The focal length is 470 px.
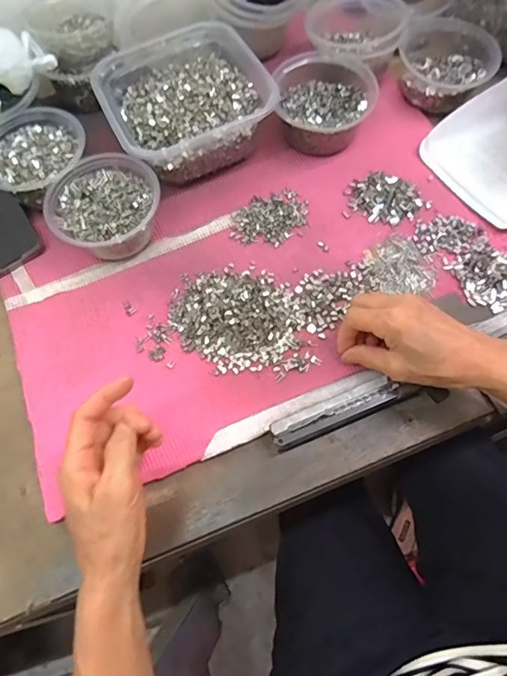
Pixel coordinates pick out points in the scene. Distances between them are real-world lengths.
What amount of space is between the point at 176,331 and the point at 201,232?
0.402 feet

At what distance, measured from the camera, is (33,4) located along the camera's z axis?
568 millimetres

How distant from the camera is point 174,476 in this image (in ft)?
1.37

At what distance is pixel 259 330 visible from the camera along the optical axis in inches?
17.66

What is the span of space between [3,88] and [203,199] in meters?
0.25

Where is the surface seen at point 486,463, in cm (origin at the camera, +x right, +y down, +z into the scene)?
(25.8, 13.9, 51.7)

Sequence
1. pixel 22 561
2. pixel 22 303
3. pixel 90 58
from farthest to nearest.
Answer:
pixel 90 58
pixel 22 303
pixel 22 561

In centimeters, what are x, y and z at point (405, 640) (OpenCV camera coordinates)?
(16.4, 32.5, 50.3)

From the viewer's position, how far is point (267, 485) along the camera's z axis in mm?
412

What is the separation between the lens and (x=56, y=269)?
1.657 feet

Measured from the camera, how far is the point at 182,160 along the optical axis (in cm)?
50.5

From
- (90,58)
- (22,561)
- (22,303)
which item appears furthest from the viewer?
(90,58)

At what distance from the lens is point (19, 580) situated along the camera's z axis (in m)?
0.39

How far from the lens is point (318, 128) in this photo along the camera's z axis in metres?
0.51

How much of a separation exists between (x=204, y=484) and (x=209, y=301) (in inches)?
6.66

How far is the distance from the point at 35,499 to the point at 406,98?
59.8cm

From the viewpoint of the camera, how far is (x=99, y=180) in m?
0.49

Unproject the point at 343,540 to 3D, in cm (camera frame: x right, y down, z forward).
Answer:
(11.0, 24.8, 57.2)

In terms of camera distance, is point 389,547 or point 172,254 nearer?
point 172,254

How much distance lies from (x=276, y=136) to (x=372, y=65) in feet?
0.48

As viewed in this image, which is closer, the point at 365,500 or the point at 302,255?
the point at 302,255

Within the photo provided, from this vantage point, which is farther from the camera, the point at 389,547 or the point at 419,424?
the point at 389,547

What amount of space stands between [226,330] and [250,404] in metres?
0.07
